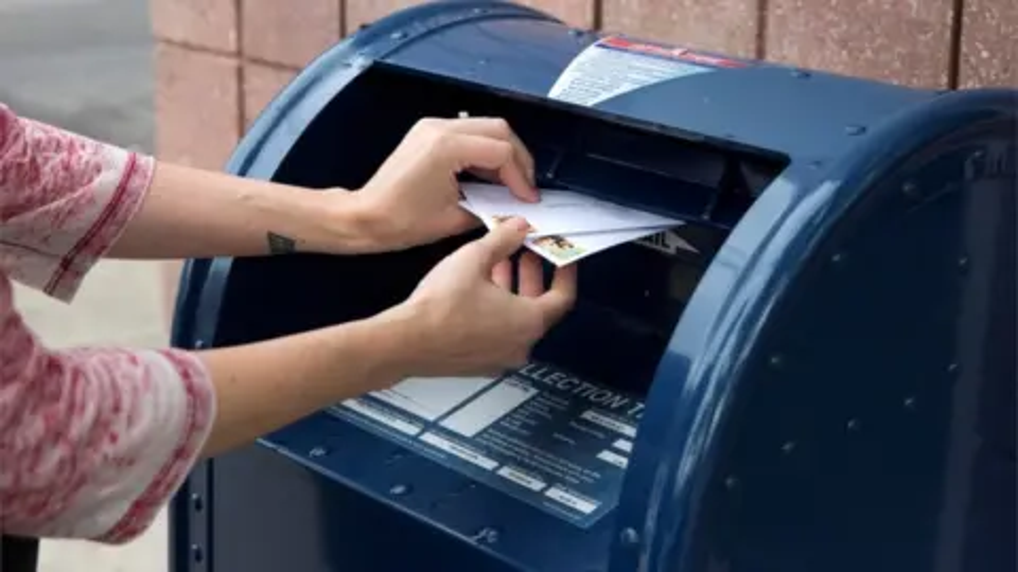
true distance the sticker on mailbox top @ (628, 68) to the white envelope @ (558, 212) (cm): 12
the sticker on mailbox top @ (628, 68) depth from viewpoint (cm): 185
